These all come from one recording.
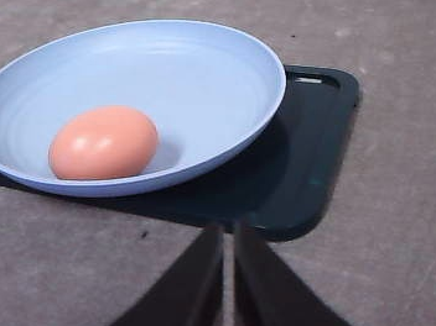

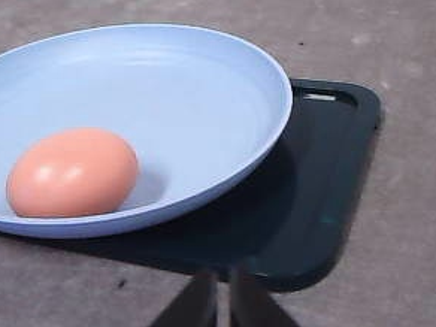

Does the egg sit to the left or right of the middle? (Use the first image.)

Left.

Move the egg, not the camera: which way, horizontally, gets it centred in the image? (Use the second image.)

Right.

